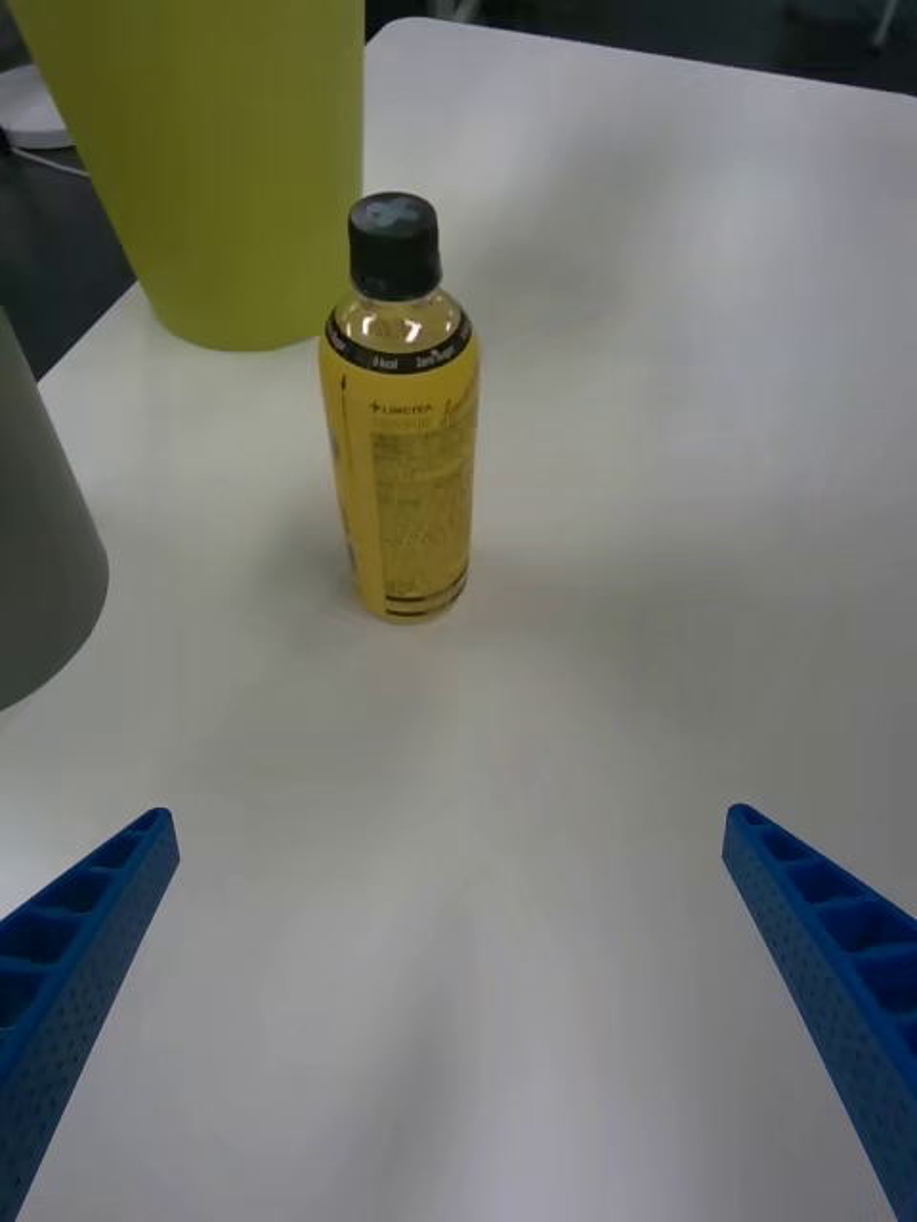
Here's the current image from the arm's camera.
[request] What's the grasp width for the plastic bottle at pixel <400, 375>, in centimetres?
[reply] 5.8
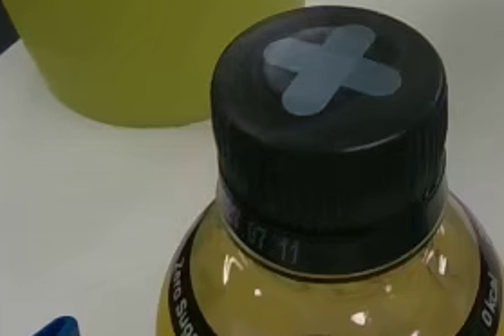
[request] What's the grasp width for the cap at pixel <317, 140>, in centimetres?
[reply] 2.8
